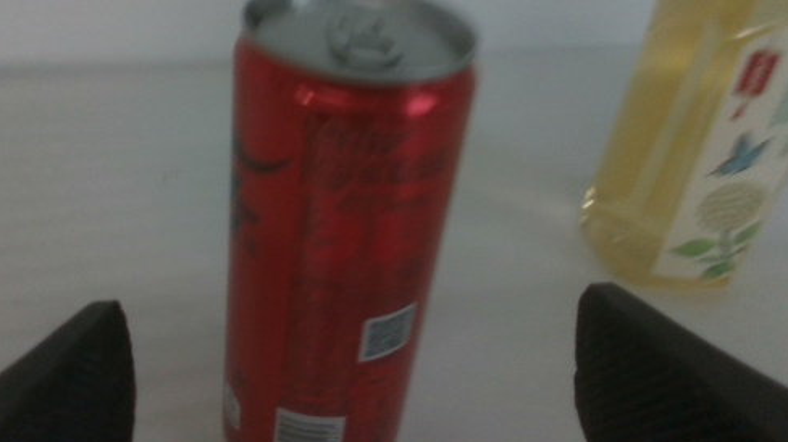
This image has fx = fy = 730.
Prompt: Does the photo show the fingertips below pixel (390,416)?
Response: no

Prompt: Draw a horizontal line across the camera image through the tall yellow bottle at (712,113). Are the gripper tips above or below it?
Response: below

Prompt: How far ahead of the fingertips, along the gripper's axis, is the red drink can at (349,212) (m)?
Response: 0.051m

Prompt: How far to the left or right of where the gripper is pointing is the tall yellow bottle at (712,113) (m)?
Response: 0.140m to the right

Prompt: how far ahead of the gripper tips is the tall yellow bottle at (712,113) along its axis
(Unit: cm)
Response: 16.5cm

